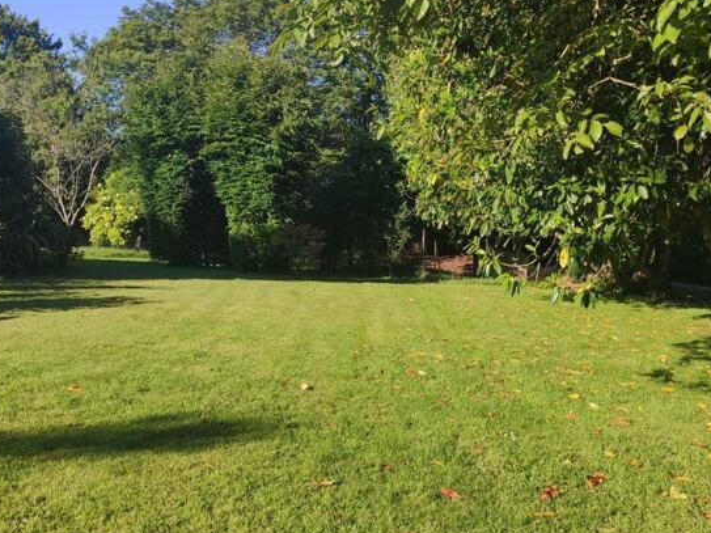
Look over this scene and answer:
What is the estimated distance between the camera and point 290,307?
42.0 ft

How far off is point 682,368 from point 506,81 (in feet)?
15.1

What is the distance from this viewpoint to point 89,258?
2766 centimetres

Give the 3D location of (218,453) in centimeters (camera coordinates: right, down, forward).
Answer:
(-80, 107, 422)

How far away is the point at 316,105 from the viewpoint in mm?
28634

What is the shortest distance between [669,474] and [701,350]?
568 centimetres

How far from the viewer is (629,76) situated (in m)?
5.10

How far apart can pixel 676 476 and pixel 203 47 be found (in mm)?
36992

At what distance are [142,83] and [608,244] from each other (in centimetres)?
2587

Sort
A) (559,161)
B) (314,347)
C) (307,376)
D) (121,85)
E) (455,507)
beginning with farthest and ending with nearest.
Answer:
(121,85) → (314,347) → (307,376) → (559,161) → (455,507)

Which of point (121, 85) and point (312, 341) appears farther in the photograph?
point (121, 85)

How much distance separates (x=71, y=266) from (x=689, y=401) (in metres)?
18.7

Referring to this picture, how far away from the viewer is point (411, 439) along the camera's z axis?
4.82 m

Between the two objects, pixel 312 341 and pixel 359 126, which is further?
pixel 359 126

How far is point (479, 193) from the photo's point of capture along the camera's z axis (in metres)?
5.81

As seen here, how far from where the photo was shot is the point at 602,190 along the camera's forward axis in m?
4.62

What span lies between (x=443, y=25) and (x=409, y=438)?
2.92 meters

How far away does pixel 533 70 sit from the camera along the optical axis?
5103mm

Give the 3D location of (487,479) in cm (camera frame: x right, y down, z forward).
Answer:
(73, 117, 413)

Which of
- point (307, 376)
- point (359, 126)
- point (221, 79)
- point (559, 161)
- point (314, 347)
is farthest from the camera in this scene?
point (359, 126)

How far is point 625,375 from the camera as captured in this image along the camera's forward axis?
7.74m

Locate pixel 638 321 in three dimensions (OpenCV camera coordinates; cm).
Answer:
(485, 92, 1275)

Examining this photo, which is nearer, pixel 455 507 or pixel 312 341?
pixel 455 507
